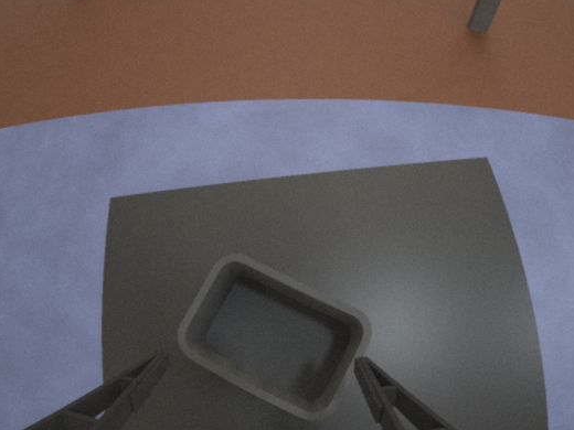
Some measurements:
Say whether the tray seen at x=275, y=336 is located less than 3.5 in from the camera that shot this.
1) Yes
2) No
2)
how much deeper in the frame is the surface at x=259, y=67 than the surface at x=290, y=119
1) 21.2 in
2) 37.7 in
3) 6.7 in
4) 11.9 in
2)
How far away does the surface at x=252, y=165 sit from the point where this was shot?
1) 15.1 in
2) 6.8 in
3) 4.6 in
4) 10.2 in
4)
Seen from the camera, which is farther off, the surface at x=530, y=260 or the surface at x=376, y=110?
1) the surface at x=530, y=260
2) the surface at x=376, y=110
2)
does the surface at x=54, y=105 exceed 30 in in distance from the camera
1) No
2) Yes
2)
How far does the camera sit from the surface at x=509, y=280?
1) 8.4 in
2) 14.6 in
1)
